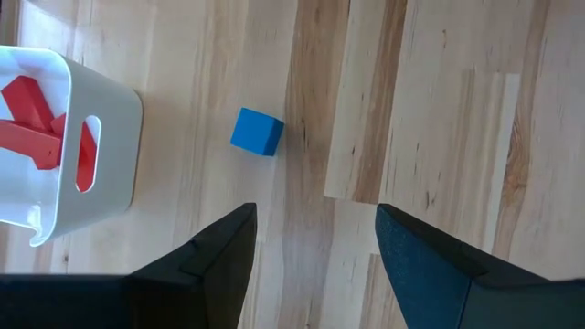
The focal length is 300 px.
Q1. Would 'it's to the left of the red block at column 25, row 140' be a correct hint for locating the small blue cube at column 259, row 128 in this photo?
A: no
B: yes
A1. A

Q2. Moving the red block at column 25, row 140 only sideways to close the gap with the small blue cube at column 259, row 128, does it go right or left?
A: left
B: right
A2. B

